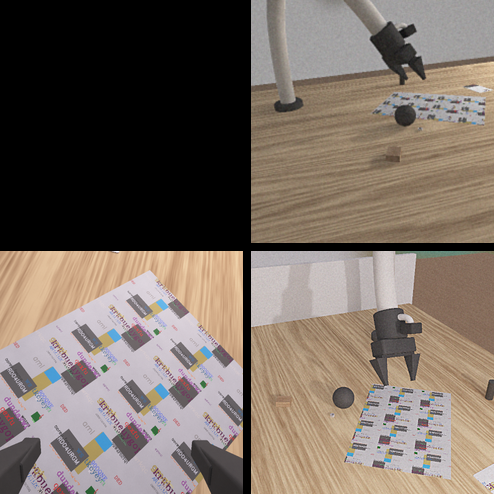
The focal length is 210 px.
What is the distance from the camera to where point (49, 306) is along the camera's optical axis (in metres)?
0.221

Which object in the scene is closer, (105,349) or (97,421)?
(97,421)

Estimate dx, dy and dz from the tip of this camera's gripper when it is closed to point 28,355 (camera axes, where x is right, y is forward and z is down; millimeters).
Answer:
(-86, 89, -55)

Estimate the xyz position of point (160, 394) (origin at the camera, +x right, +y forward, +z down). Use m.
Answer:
(0.040, 0.216, 0.022)

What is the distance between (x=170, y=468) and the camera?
193 millimetres

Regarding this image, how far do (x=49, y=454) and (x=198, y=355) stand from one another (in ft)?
0.611

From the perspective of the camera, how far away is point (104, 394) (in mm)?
202

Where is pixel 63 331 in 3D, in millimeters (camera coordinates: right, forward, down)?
(-60, 215, -43)

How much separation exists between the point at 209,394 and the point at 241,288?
17.7 cm

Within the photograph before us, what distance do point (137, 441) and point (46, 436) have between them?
81 mm

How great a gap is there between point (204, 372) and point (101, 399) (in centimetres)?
12.0

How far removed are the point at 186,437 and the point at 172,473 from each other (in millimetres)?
36

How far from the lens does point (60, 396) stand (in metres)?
0.191

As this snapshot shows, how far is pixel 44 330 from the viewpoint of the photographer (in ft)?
0.689

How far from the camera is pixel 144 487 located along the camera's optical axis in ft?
0.598

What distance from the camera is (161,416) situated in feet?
0.683

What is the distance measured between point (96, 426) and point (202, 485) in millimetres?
112

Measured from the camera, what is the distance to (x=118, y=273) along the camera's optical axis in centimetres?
25.9

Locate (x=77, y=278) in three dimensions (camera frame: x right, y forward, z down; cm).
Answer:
(-5.1, 24.2, -10.9)

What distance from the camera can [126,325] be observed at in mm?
235

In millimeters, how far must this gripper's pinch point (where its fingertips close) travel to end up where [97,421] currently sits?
85
